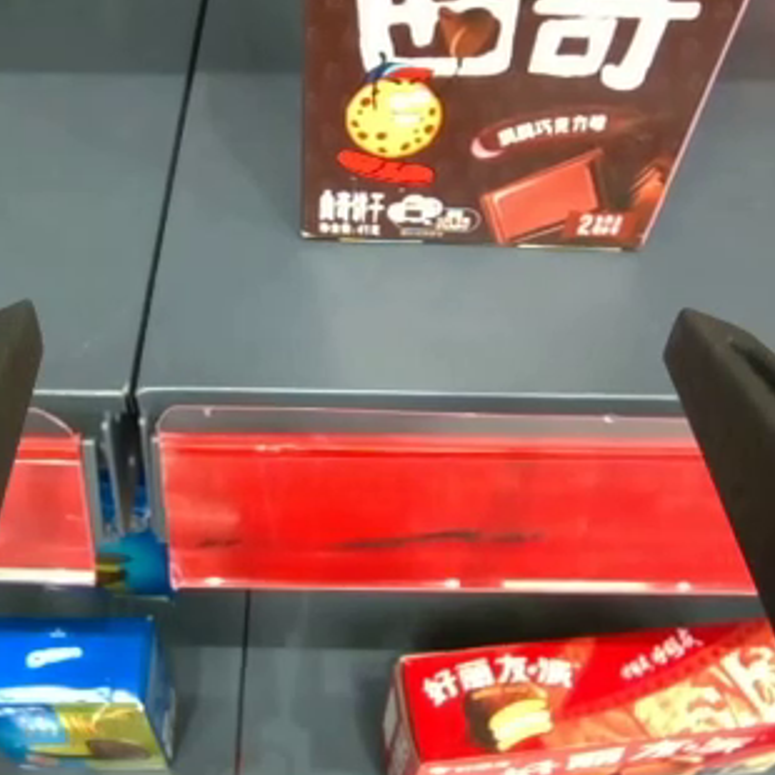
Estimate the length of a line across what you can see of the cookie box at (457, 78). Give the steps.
True size ≈ 10.8 cm
Edge pixels: (301, 78), (713, 78)
Size in the image = 713 - 301 = 412 px
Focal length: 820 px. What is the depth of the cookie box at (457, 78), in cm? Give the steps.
Depth = focal length × true size / size in the image = 820 × 10.8 / 412 = 21.5 cm
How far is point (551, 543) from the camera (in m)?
0.229
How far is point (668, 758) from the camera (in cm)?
49.7
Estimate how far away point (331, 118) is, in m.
0.218
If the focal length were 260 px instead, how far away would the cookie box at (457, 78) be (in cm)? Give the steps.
Depth = focal length × true size / size in the image = 260 × 10.8 / 412 = 6.8 cm
